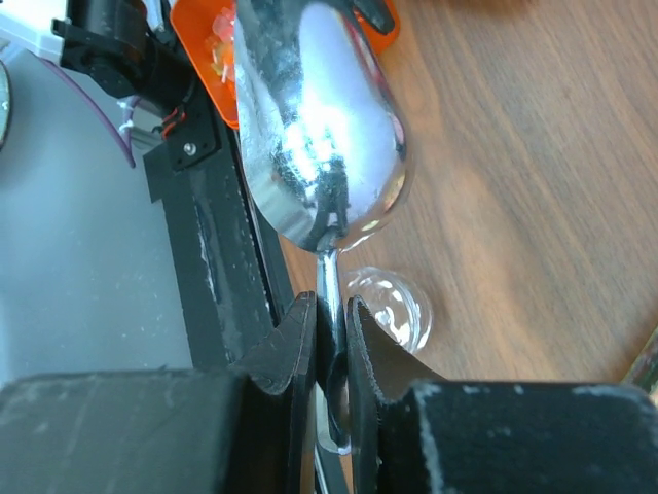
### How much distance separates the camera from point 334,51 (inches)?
4.6 inches.

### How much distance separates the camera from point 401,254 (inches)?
14.0 inches.

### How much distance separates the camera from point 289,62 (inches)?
4.7 inches.

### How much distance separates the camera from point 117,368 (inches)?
19.3 inches.

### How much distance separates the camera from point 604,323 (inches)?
11.2 inches.

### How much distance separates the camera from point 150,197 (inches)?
19.5 inches.

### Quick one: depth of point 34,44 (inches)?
13.5 inches.

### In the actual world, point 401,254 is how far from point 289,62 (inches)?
10.0 inches.

